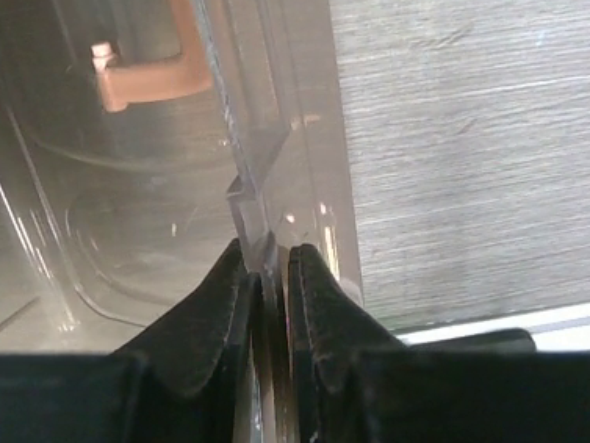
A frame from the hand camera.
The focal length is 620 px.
Prompt: Need depth of the spot at (215, 119) from the camera. Use a full sentence.
Response: The spot at (215, 119) lies at roughly 13.1 in from the camera.

Prompt: At what distance from the camera does the spot at (543, 105) appear? Use a full sentence.
Response: From the viewpoint of this photo, the spot at (543, 105) is 13.3 in away.

Prompt: distance camera the spot at (99, 171)
Use a full sentence.
Response: The distance between the camera and the spot at (99, 171) comes out to 13.6 in.

